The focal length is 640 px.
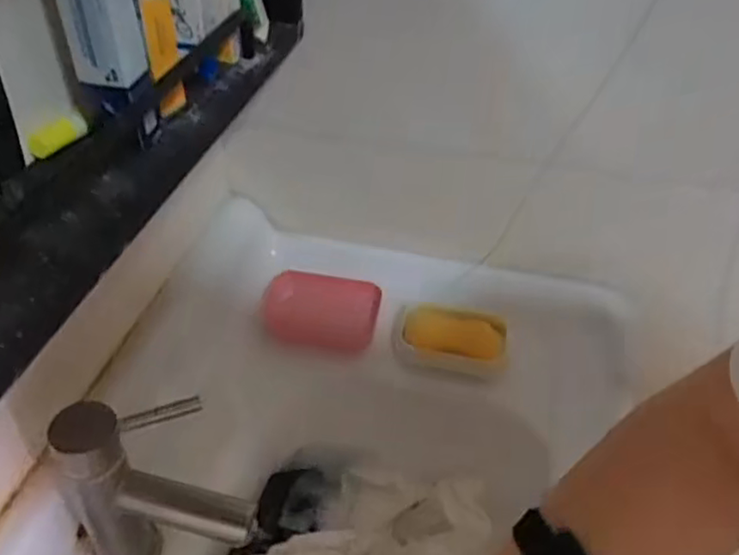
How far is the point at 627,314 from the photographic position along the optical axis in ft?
2.332

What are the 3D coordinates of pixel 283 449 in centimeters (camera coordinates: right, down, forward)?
(-9.1, 17.9, 67.2)

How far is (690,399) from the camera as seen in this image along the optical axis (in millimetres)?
395

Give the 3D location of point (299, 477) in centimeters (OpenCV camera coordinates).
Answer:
(-7.4, 20.9, 68.0)

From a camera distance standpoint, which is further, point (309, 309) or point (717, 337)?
point (309, 309)

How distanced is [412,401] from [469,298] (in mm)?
137

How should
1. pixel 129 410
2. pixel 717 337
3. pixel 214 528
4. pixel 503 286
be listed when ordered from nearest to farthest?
pixel 214 528, pixel 129 410, pixel 717 337, pixel 503 286

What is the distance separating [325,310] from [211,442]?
0.206m

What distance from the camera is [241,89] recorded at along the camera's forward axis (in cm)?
52.7

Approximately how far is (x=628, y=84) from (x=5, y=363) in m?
0.585

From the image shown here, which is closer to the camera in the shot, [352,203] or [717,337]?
[717,337]

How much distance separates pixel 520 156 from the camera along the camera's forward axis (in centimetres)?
72.0

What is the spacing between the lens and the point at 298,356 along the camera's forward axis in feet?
2.293

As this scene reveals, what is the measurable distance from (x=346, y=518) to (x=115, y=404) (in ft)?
0.829

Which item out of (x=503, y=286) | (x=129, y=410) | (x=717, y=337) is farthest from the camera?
(x=503, y=286)

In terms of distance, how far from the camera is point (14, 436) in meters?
0.481

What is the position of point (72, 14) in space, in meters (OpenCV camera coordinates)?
(-0.181, -0.160, 0.376)

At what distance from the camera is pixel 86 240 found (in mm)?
373

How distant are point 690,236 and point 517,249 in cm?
18.2

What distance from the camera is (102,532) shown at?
0.475 m

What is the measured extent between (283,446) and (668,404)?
395 millimetres

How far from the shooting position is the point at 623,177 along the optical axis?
72.8cm
